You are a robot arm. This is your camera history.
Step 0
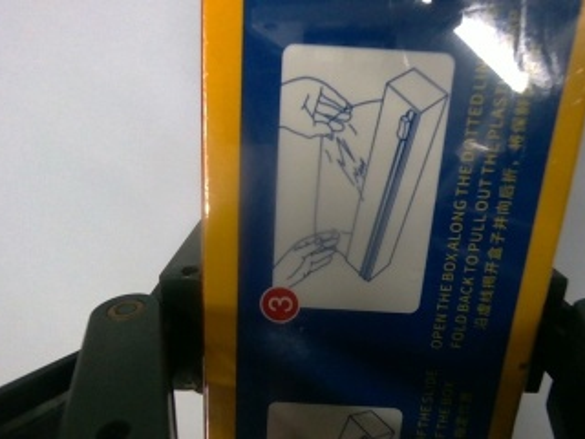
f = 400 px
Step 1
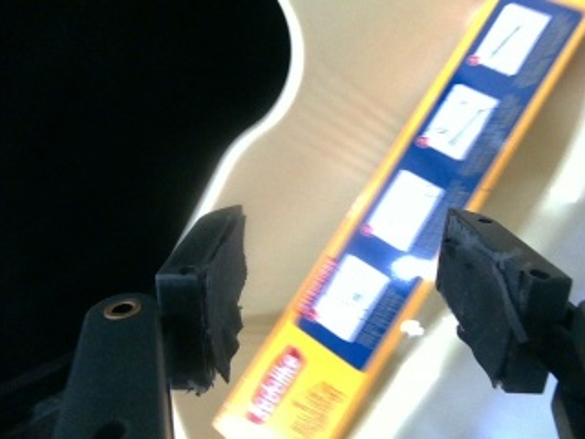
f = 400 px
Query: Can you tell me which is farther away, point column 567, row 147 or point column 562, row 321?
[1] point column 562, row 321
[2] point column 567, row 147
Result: 2
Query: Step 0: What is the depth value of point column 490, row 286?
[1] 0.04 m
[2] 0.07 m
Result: 2
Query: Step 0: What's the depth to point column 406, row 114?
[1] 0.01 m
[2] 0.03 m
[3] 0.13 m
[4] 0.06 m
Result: 4
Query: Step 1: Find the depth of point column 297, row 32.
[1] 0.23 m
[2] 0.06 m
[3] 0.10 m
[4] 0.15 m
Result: 1
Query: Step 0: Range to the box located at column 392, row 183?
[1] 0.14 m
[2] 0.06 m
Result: 2
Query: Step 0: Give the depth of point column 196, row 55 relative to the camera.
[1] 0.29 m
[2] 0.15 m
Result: 2
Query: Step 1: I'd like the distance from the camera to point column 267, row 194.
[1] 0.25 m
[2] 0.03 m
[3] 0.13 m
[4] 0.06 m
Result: 1
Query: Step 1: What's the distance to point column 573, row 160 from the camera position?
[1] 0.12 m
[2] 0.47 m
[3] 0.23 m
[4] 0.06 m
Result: 3
